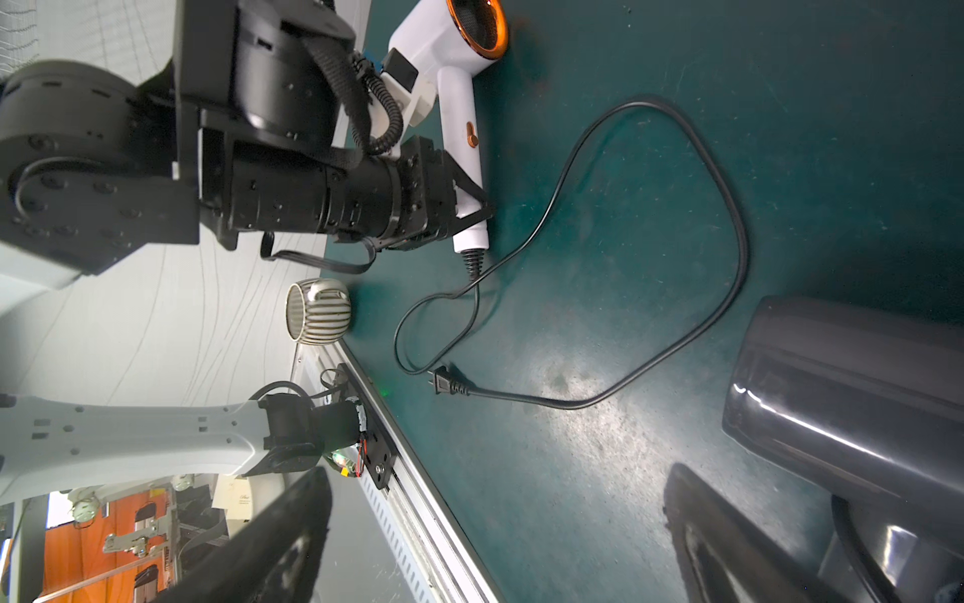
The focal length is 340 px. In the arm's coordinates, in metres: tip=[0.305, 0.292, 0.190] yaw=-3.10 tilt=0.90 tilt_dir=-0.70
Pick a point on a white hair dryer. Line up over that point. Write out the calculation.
White hair dryer: at (450, 38)
Going straight down, the gripper lands at: (679, 396)
Error right in the picture ≈ -0.147 m
Error up in the picture ≈ 0.271 m
Picture right, in the arm's axes = (cos(yaw), sin(yaw)) = (cos(-3.10), sin(-3.10)) = (-0.999, -0.042)
Picture up, in the arm's axes = (-sin(yaw), cos(yaw)) = (0.042, -0.999)
Move = error right × picture right + error up × picture up = -0.147 × (-0.999, -0.042) + 0.271 × (0.042, -0.999) = (0.158, -0.265) m
Goal = tip + move = (0.305, 0.292) + (0.158, -0.265) = (0.463, 0.027) m
Length of the move = √(0.158² + (-0.265)²) = 0.309 m
Lined up already (within 0.02 m)? 0.309 ≥ 0.02, so no
